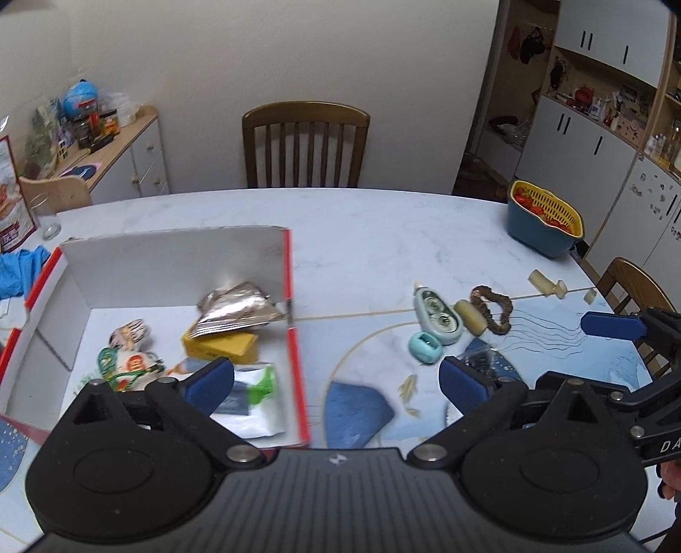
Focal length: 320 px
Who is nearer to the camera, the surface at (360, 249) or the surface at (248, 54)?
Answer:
The surface at (360, 249).
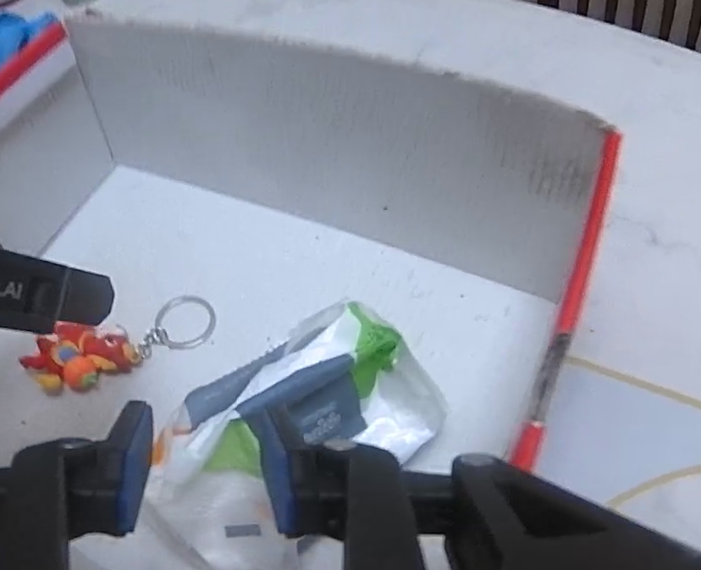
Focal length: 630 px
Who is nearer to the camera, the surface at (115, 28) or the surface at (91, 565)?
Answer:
The surface at (91, 565).
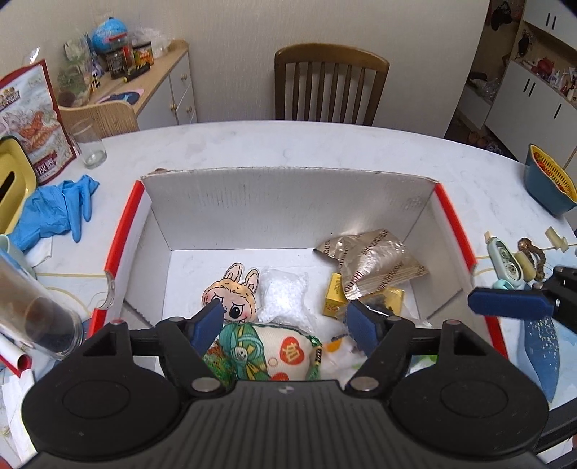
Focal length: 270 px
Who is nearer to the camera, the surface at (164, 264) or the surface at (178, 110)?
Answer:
The surface at (164, 264).
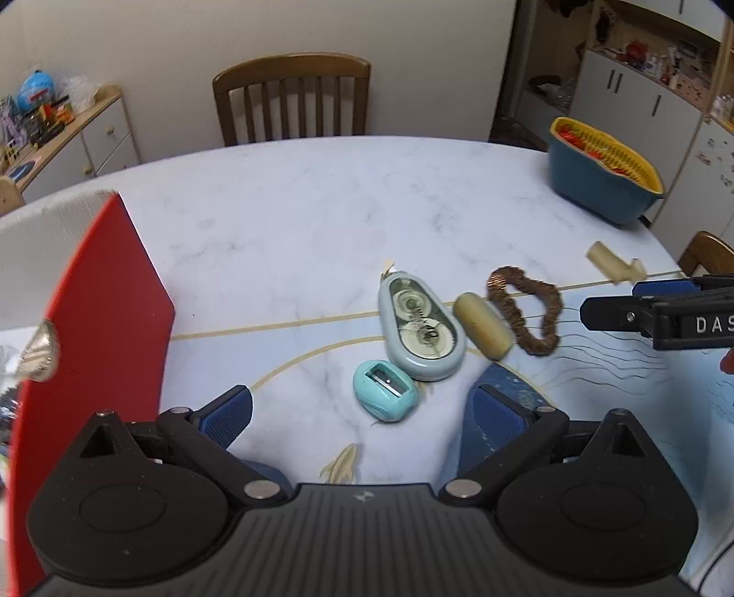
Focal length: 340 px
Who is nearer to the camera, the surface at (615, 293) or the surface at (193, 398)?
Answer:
The surface at (193, 398).
